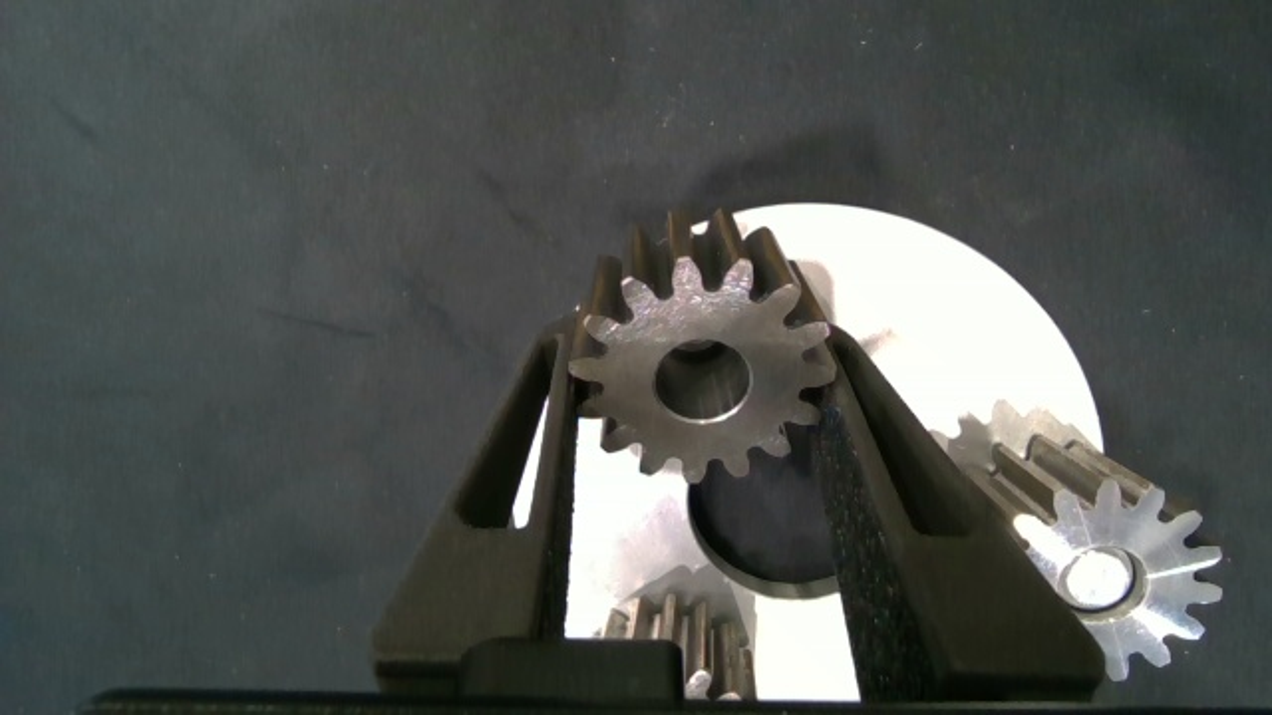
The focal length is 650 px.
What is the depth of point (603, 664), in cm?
6.1
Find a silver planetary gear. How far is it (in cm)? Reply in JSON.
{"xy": [682, 298], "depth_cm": 9.8}
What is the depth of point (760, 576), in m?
0.161
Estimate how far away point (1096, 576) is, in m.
0.117
